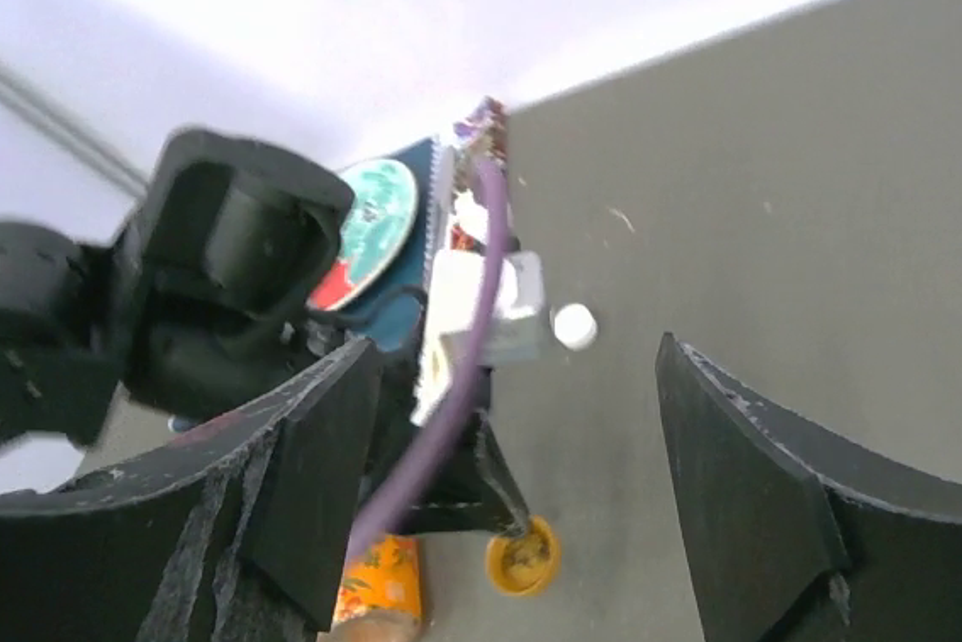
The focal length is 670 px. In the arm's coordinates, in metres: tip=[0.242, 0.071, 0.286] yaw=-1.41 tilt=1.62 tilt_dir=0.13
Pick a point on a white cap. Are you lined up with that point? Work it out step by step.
White cap: at (574, 323)
Going straight down, the gripper lands at: (795, 636)
Offset right in the image: about -0.101 m
Offset up in the image: about 0.220 m
Image right, in the arm's axes = (cos(yaw), sin(yaw)) = (cos(-1.41), sin(-1.41)) = (0.160, -0.987)
Image up, in the arm's axes = (-sin(yaw), cos(yaw)) = (0.987, 0.160)
Move = offset right * image right + offset up * image up = -0.101 * (0.160, -0.987) + 0.220 * (0.987, 0.160) = (0.201, 0.135) m
New position = tip + move = (0.242, 0.071) + (0.201, 0.135) = (0.443, 0.206) m
Length of the move = sqrt(0.201^2 + 0.135^2) = 0.242 m
Lined up (within 0.02 m)? 0.242 >= 0.02, so no
